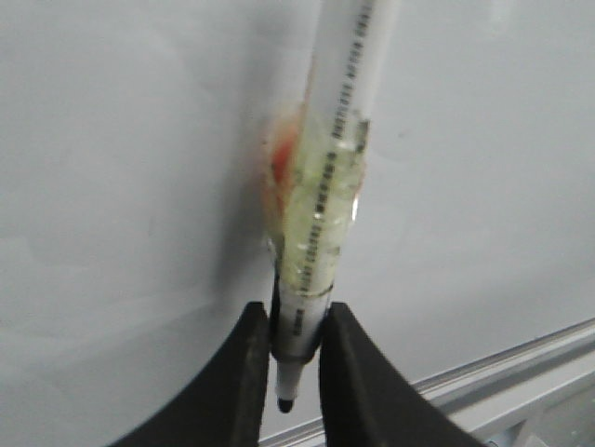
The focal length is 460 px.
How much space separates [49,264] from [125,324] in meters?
0.026

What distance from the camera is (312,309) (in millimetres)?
101

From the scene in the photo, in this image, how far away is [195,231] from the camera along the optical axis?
11.3 centimetres

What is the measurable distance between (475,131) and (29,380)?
0.142 metres

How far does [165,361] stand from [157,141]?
0.063m

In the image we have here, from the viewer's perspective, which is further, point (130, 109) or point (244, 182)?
point (244, 182)

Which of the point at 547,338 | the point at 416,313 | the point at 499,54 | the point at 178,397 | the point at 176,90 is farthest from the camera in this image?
the point at 547,338

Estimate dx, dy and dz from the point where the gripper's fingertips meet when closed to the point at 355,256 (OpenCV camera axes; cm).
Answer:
(1.9, -1.6, 3.1)

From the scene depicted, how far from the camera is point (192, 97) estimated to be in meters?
0.098

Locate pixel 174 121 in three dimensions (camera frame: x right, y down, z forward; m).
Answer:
(-0.026, -0.018, 0.098)

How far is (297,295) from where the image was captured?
0.326ft

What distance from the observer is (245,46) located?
9.9 centimetres

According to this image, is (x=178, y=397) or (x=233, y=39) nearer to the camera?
(x=178, y=397)

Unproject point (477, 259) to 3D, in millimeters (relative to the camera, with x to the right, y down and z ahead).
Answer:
(72, 22, 186)

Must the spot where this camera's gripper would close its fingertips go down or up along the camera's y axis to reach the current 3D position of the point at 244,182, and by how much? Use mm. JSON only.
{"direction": "up", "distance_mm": 39}

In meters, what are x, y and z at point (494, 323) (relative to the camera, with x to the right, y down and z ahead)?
(0.093, 0.056, 0.219)

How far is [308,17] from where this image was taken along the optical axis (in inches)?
4.05

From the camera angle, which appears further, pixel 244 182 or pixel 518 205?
pixel 518 205

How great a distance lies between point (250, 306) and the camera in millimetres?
108

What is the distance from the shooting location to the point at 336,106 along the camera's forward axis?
0.281ft

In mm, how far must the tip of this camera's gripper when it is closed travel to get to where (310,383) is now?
66

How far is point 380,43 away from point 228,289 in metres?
0.074

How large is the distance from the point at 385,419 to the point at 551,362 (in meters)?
0.275

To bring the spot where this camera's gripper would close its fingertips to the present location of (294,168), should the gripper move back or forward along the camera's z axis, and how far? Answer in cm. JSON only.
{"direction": "back", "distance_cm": 2.3}

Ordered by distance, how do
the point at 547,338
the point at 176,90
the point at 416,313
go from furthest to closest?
the point at 547,338 → the point at 416,313 → the point at 176,90

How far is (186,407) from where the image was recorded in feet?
0.228

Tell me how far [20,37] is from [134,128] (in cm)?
2.5
